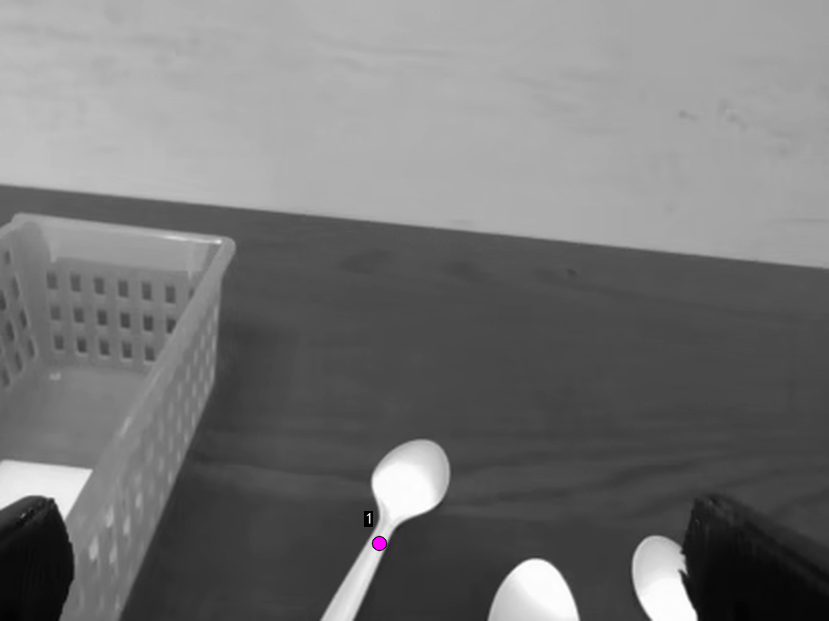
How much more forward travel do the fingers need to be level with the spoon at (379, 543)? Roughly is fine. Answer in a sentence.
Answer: Ignoring sideways offset, the spoon at (379, 543) is ahead of the fingertips along the approach axis by 6 inches.
